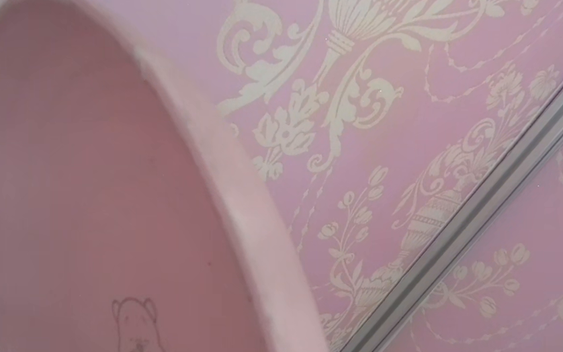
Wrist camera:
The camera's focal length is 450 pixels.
the depth at the point at (468, 63)? In inches, please. Leave out the unit.
16.1
Give me the depth of the point at (436, 281). In inches, please. Leave out the unit.
23.4
What distance is the point at (444, 89) from the camera at? In inches, please. Leave out the unit.
16.4
Would the point at (15, 43) be more than 10 in from the camera in this shot? Answer yes or no.
No
Report the depth value at the point at (464, 120). In inches, please. Leave out the unit.
18.1
